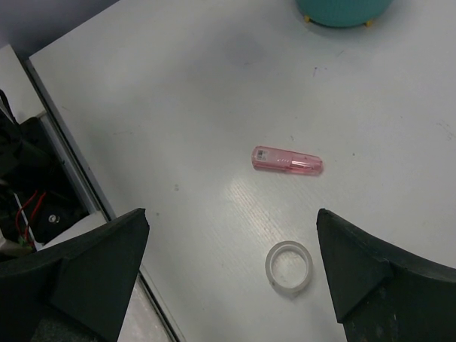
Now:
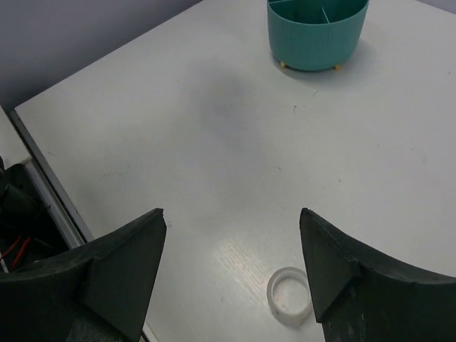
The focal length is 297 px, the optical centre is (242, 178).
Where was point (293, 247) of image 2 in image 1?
[296, 220]
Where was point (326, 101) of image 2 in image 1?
[351, 63]
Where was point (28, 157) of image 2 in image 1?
[43, 110]
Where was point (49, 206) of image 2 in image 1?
[63, 162]
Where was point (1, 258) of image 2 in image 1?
[22, 209]
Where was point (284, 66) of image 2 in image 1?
[309, 21]
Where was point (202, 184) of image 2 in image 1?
[211, 149]
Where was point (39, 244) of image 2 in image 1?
[54, 198]
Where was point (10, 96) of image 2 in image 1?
[25, 44]
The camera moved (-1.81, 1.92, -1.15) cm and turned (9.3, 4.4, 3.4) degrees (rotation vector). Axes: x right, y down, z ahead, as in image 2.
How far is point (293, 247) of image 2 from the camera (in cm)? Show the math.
Same point in image 1: (296, 220)
Lens distortion: small
With the camera's turn undone = (296, 220) rotated by (-9.3, -4.4, -3.4) degrees = (278, 267)
Parallax in y = 267 − 247 = 20 px
Pixels from centre = 267 − 178 = 89 px
Depth = (focal length × move down − pixels from centre × move ahead) / parallax = (297 × 1.92 − 89 × (-1.15)) / 20 = (570.24 − (-102.35)) / 20 = 672.59 / 20 = 33.6 cm
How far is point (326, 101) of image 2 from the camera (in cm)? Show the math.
Same point in image 1: (351, 63)
Lens distortion: small
With the camera's turn undone = (351, 63) rotated by (-9.3, -4.4, -3.4) degrees = (316, 112)
Parallax in y = 112 − 101 = 11 px
Pixels from centre = 112 − 178 = -66 px
Depth = (focal length × move down − pixels from centre × move ahead) / parallax = (297 × 1.92 − (-66) × (-1.15)) / 11 = (570.24 − 75.9) / 11 = 494.34 / 11 = 44.9 cm
